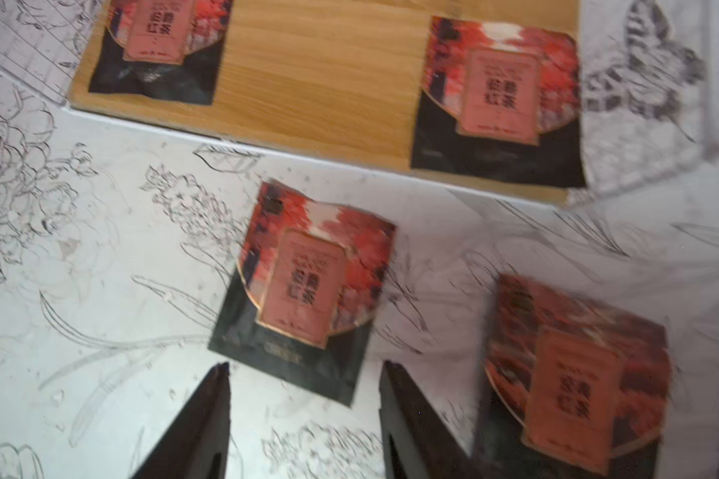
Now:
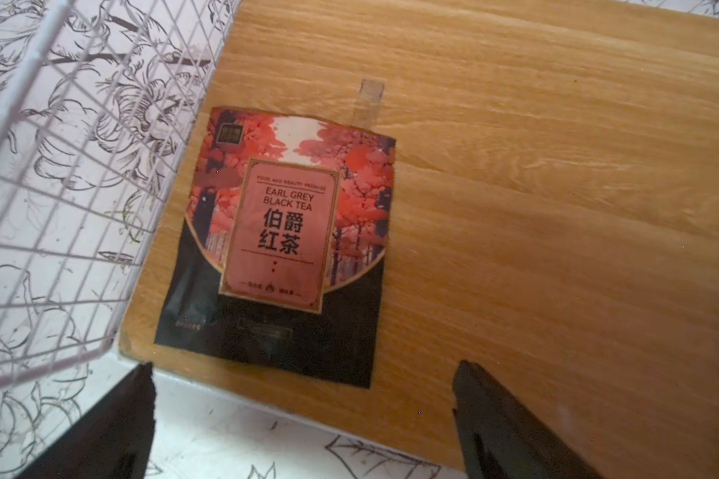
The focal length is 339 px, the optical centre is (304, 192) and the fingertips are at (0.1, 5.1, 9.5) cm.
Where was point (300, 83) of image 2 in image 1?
out of view
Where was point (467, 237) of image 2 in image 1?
[276, 22]
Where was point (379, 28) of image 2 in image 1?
out of view
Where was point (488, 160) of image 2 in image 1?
out of view
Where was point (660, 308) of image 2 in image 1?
[385, 49]
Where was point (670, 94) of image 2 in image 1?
out of view
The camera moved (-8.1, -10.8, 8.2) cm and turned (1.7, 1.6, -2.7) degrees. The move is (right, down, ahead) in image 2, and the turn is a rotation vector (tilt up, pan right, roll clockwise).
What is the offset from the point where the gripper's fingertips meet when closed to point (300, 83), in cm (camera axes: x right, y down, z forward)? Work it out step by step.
In image 1: out of view, so can't triangulate
Depth by eye: about 15.0 cm
Right of the camera: about -0.2 cm
Down from the camera: about -4.5 cm
Offset = (right, down, depth) - fingertips = (-0.2, -4.5, 15.0) - (0.1, 5.1, 9.5) = (-0.3, -9.6, 5.5) cm
Between the fingers? no
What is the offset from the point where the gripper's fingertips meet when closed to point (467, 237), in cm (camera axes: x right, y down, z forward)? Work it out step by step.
In image 1: (276, 22)
Lens distortion: small, but non-square pixels can throw off triangulation
Depth by eye: about 12.8 cm
Right of the camera = (x - centre x) * depth / focal length = (467 - 304) * 12.8 / 339 = 6.2 cm
Down from the camera = (y - centre y) * depth / focal length = (237 - 192) * 12.8 / 339 = 1.7 cm
Offset = (right, down, depth) - fingertips = (6.2, 1.7, 12.8) - (0.1, 5.1, 9.5) = (6.1, -3.4, 3.3) cm
Between the fingers? no
